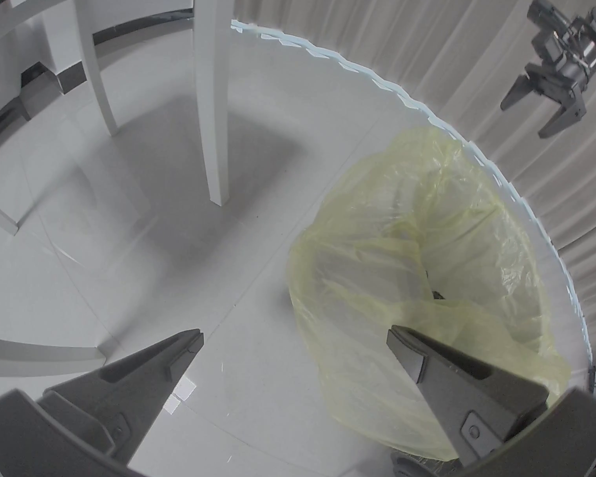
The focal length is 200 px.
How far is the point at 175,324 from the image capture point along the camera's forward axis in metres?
0.255

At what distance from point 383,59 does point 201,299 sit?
4.538ft

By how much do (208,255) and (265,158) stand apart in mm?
251

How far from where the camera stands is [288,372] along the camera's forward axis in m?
0.269

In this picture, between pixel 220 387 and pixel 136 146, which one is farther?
pixel 136 146

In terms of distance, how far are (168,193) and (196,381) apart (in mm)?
323

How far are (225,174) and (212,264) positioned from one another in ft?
0.478

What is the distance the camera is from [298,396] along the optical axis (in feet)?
0.840

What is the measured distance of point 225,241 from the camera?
1.082ft

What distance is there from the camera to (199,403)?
0.711 ft

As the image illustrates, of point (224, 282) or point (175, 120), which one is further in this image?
point (175, 120)

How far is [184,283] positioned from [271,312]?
0.142 meters

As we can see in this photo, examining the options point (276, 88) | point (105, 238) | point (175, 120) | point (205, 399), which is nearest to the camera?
point (205, 399)

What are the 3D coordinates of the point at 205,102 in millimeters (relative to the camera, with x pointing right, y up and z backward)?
(-101, 149, -182)

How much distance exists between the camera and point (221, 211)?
1.156ft

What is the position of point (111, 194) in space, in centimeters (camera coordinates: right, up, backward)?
(-36.5, 8.4, -30.1)

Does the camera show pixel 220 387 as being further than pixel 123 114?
No

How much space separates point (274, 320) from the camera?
299 millimetres

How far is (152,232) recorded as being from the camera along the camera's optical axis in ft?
0.983

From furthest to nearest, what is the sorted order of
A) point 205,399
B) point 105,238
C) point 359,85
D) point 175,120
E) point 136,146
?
point 359,85, point 175,120, point 136,146, point 105,238, point 205,399

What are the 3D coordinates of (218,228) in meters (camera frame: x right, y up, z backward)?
(-0.138, 0.017, -0.337)

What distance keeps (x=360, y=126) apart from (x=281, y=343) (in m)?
0.671

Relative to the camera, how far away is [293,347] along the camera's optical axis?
28.8cm
